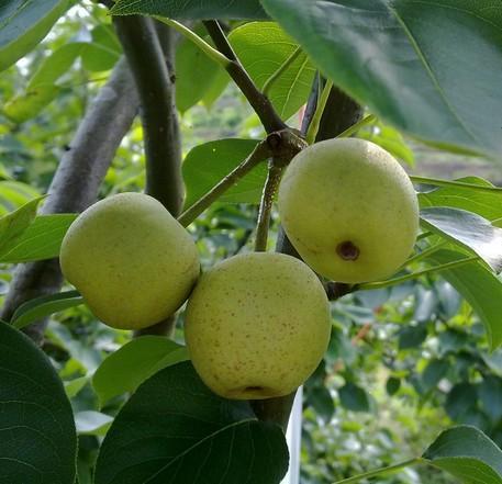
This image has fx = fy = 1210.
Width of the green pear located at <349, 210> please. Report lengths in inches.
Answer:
2.7in
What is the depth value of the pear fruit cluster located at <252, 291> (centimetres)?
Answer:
58.4cm
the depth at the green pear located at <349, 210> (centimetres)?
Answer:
54.7cm
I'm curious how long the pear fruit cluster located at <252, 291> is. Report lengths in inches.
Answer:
6.4in
